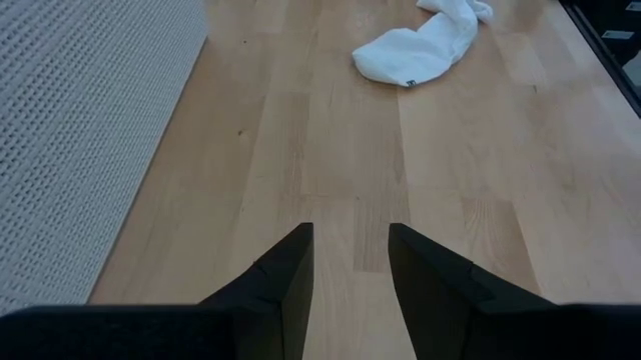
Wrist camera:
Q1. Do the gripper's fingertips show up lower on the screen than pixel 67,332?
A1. no

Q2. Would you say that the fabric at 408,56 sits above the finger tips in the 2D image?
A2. yes

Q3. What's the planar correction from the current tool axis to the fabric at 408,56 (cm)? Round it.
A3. 8 right, then 6 up

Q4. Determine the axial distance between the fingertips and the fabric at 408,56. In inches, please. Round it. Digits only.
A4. 11

